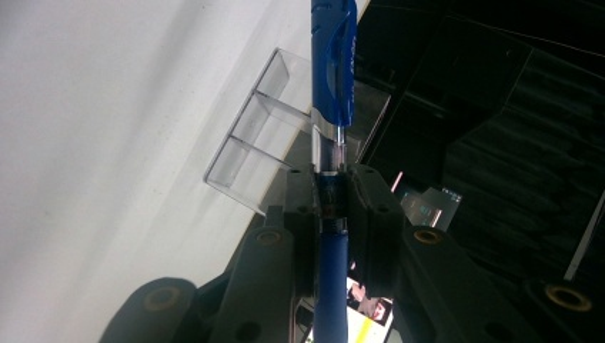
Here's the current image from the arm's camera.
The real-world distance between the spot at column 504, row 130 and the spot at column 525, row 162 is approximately 1.2 feet.
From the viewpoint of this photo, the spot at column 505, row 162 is 9.8 feet away.
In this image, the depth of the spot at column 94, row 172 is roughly 0.5 feet.
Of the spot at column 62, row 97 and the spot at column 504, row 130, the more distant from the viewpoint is the spot at column 504, row 130.
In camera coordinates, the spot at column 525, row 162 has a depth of 9.7 feet.
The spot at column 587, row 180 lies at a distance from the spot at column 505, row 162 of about 2.4 feet.
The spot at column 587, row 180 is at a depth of 9.5 feet.
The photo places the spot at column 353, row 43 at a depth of 0.3 feet.
